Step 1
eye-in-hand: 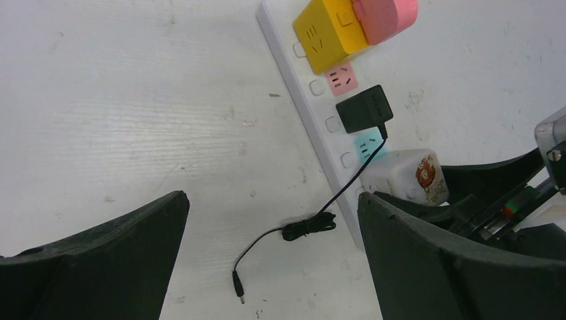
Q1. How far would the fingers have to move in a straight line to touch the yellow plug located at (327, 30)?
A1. ~0.178 m

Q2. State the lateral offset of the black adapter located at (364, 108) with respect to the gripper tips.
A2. Right: 0.082 m

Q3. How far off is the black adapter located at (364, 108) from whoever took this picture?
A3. ~0.274 m

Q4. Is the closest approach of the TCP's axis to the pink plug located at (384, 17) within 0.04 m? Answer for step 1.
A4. No

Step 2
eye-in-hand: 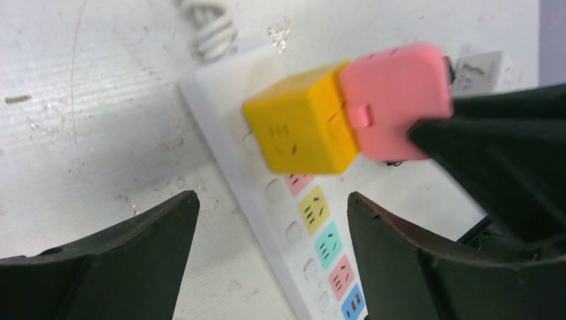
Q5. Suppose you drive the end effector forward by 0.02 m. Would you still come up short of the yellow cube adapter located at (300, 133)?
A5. Yes

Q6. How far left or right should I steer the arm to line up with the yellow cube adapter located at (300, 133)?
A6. Right: 0.017 m

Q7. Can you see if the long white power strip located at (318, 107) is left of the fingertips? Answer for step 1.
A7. No

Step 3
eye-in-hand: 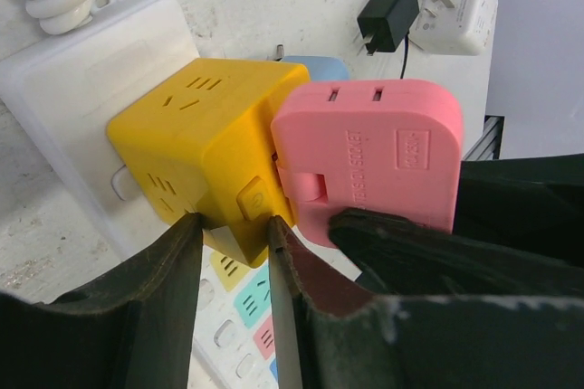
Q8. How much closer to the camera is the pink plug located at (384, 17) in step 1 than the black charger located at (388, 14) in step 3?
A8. 0.076 m

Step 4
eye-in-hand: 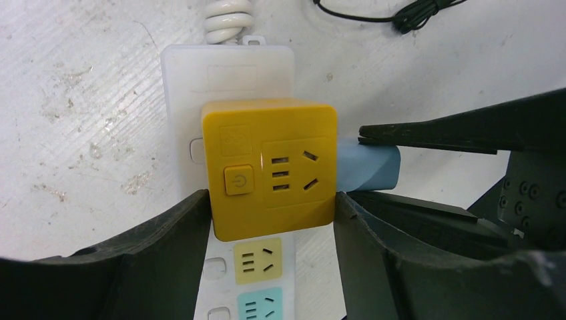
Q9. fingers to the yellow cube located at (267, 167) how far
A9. ~0.027 m

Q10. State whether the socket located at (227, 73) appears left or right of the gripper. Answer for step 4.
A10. Left

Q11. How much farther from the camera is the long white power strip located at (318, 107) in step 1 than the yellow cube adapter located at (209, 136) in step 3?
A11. 0.186 m

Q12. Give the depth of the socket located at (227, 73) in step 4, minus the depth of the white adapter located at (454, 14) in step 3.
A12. -0.175 m

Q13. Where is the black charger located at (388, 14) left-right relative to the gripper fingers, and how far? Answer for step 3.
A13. Right: 0.112 m

